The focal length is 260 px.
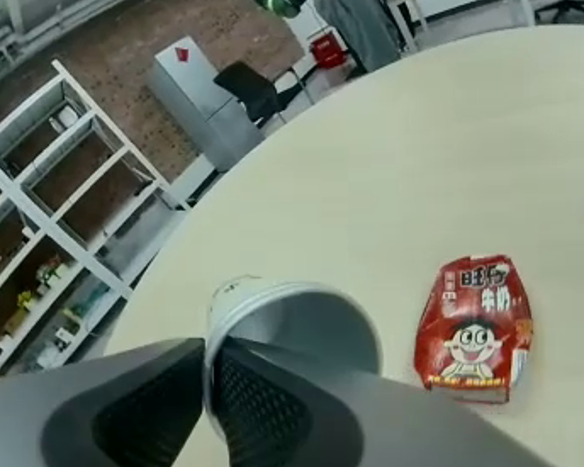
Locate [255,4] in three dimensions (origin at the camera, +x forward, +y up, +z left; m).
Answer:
(3.360, 3.794, 0.359)

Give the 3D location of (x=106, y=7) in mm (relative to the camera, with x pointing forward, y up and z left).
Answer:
(1707, 2538, 1860)

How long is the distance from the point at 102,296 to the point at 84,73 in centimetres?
241.3

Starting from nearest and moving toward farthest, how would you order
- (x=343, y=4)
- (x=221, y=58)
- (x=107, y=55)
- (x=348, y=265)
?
(x=348, y=265)
(x=343, y=4)
(x=107, y=55)
(x=221, y=58)

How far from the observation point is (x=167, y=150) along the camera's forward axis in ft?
8.70

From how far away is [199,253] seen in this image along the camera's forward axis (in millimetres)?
407

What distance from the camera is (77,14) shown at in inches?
56.60

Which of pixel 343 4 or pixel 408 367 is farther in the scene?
pixel 343 4

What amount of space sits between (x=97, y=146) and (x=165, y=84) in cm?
99.4

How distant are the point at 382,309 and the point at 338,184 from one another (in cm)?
18.9

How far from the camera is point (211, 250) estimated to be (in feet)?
1.30

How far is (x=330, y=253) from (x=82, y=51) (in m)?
3.36

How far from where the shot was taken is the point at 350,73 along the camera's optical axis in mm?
3157

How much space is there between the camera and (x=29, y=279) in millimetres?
1604

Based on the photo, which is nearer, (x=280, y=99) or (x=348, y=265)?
(x=348, y=265)

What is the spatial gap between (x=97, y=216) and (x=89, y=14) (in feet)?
7.47

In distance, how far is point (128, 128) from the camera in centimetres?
229.4

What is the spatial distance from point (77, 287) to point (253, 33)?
14.413 feet

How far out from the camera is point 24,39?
1.11m

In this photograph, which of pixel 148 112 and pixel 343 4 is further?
pixel 148 112

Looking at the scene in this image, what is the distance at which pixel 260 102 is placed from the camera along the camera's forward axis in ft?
7.26

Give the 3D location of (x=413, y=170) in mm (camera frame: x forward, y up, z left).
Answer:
(290, 68, -140)

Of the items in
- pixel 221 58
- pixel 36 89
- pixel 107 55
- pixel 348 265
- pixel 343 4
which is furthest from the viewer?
pixel 221 58
